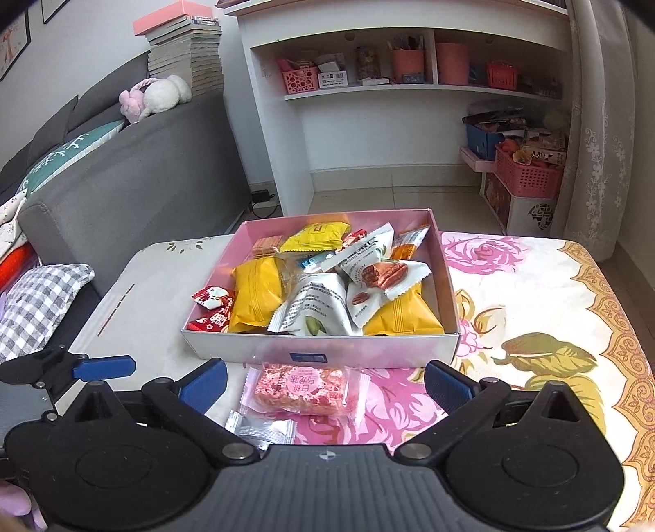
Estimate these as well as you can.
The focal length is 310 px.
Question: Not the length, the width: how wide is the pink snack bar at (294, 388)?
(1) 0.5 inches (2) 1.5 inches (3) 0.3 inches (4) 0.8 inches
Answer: 2

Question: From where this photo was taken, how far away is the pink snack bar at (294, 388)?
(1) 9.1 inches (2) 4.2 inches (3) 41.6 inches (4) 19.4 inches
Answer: 1

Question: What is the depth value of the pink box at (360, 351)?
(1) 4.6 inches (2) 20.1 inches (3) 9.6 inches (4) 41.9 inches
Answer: 3

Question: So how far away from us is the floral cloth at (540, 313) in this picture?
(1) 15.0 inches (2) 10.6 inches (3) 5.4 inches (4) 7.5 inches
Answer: 2

